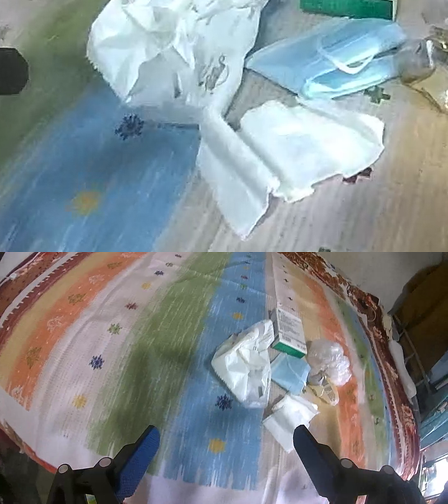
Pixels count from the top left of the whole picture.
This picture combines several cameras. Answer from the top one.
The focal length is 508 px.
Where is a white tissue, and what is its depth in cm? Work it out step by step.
Position in the image: (290, 146)
Endpoints: (210, 187), (344, 109)
Size in the image = √((344 - 210)² + (187 - 109)²) = 155 px
Actual size ≈ 8.4 cm
Depth = focal length × actual size / size in the image = 508 × 8.4 / 155 = 27.5 cm
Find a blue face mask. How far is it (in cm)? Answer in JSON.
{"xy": [331, 60], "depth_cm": 29.2}
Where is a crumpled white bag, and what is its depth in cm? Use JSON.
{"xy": [175, 31], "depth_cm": 29.4}
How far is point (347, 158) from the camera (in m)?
0.27
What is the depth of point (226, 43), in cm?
31.4
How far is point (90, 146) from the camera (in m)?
0.31
